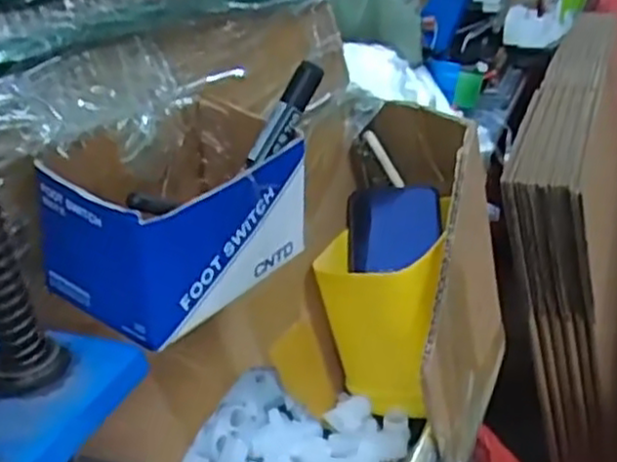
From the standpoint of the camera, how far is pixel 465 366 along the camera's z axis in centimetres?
55.9

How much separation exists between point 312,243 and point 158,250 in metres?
0.270

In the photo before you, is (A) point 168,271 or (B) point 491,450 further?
(B) point 491,450

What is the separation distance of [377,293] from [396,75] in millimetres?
569

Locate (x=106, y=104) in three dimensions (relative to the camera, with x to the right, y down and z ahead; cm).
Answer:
(-10.7, -6.7, 39.7)

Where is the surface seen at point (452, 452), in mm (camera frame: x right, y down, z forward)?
(104, 160, 529)

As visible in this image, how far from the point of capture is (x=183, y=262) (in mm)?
347

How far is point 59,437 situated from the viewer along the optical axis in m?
0.282

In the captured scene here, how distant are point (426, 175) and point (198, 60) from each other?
26.4 centimetres

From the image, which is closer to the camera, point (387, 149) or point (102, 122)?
point (102, 122)

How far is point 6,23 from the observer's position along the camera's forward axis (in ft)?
1.141

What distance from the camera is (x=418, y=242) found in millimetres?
614

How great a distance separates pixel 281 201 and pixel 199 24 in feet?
0.426

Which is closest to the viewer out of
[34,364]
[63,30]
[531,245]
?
[34,364]

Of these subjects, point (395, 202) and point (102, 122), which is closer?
point (102, 122)

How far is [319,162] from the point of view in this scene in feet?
2.010

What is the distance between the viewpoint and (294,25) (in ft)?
1.813

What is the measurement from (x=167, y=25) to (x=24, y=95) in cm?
9.9

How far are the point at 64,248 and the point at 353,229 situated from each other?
0.308 m

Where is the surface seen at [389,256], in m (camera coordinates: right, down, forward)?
(0.068, 0.022, 0.619)

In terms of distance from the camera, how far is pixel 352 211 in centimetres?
63.1

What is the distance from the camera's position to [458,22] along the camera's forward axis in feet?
4.577

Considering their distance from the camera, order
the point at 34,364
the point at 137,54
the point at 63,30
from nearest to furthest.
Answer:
the point at 34,364, the point at 63,30, the point at 137,54
